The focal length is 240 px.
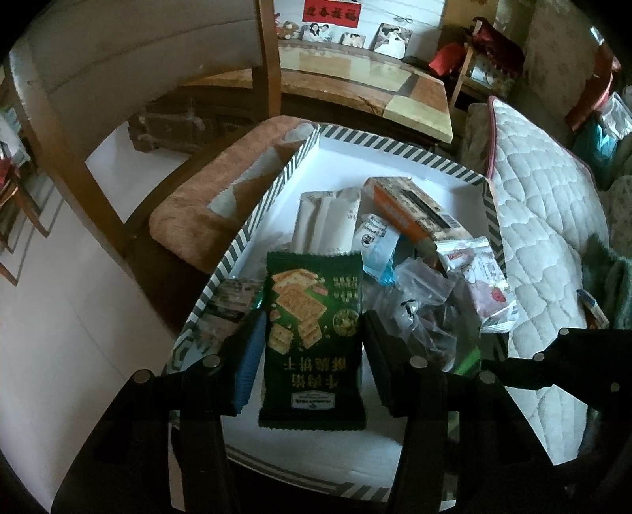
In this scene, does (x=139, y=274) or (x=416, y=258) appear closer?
(x=416, y=258)

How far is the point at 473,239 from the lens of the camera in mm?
174

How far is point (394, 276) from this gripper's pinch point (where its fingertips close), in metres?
0.061

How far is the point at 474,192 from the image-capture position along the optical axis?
249 mm

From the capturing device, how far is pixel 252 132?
32.0cm

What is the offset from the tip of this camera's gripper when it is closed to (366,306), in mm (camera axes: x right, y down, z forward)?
(35, -4, 25)

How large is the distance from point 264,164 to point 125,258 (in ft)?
0.669

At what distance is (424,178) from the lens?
0.887 feet

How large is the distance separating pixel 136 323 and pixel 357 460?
2.443 feet

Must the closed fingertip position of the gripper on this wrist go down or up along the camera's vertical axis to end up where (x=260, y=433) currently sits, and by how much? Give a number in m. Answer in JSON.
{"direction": "down", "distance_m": 0.081}

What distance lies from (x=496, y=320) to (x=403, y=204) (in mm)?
120

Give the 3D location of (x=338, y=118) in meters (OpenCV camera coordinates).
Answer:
(0.060, -0.338, 0.514)

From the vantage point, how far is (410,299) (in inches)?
5.69

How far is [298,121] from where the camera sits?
14.04 inches

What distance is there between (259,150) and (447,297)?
0.284 m

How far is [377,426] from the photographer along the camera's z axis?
13.6 centimetres

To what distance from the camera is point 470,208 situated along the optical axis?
0.247 metres

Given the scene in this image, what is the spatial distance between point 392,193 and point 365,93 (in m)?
0.441

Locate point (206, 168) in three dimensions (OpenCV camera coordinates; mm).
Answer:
(-135, -114, 271)

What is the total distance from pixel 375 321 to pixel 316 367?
3.6 cm

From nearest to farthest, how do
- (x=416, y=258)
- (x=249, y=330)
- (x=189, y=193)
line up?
(x=249, y=330) → (x=416, y=258) → (x=189, y=193)

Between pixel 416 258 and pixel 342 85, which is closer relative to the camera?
pixel 416 258

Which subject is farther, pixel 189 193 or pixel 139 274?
pixel 189 193

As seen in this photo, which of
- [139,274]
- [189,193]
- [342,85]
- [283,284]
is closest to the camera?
[283,284]

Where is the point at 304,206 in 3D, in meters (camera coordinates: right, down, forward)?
(-0.006, -0.034, 0.158)

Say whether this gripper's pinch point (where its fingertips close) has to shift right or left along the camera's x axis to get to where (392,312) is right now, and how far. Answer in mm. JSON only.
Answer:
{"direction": "right", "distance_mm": 51}

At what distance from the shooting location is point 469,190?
253mm
